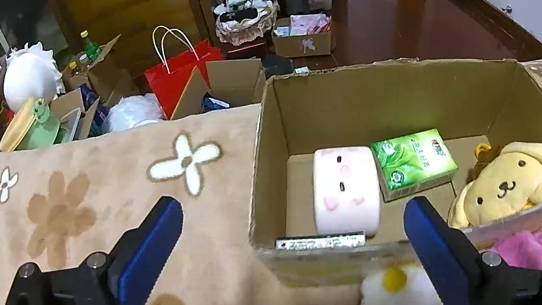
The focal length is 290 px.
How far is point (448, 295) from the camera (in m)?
0.065
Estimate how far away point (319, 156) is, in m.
0.233
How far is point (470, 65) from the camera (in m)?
0.216
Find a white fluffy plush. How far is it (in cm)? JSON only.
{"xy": [401, 304], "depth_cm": 14.7}
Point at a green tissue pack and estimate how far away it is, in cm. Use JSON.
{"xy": [414, 163], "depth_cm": 24.2}
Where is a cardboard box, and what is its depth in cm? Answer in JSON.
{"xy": [237, 82], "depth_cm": 78.6}
